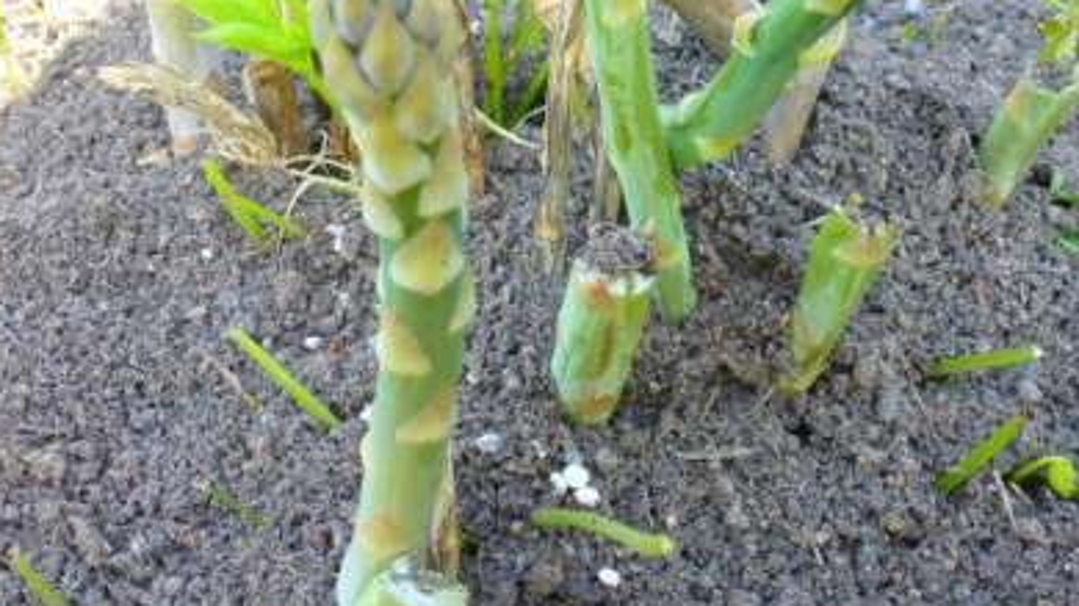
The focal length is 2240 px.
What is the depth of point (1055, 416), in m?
0.544
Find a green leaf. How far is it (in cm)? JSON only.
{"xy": [983, 455], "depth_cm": 51.6}
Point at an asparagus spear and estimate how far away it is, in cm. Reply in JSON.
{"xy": [408, 222], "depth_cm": 40.8}
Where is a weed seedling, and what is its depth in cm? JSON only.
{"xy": [283, 377], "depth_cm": 52.7}
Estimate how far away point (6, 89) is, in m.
0.658
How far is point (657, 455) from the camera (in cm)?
51.8
